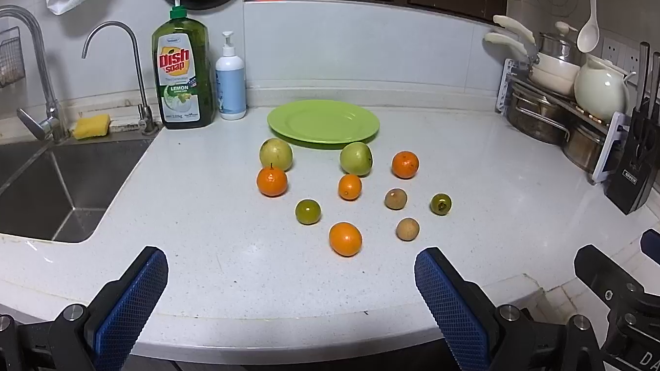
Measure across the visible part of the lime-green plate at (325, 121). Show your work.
Real size ~ 21.9 cm
Edges: (268, 117), (379, 125)
Size in pixels = sqrt((379 - 268)**2 + (125 - 117)**2) = 111 px
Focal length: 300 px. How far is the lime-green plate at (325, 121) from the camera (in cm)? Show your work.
Depth = focal length * real size / size in pixels = 300 * 21.9 / 111 = 59.2 cm
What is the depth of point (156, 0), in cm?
55.6
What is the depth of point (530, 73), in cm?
58.1
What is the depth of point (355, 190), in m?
0.378
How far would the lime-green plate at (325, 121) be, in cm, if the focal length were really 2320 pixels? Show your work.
Depth = focal length * real size / size in pixels = 2320 * 21.9 / 111 = 457.7 cm
